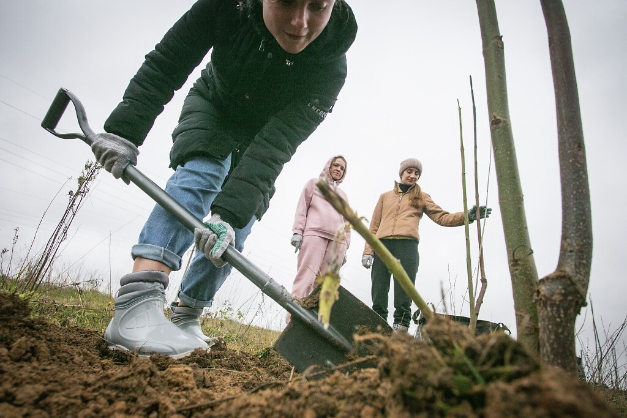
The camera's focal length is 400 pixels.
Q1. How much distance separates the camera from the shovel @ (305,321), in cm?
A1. 100.9

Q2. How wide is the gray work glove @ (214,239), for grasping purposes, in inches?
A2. 4.3

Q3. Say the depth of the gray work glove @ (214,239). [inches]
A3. 42.1

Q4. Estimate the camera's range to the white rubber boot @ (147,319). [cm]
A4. 93.7

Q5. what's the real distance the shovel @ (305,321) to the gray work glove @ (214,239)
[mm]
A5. 323

